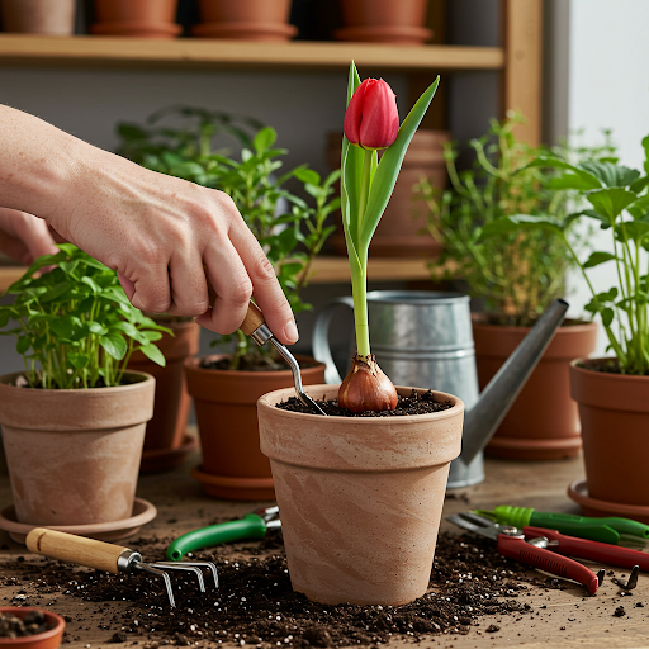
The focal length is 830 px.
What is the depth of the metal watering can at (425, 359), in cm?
118.1
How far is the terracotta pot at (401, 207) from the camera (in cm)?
181.4
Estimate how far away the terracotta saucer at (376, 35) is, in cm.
176.5
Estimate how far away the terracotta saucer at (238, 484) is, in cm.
116.0
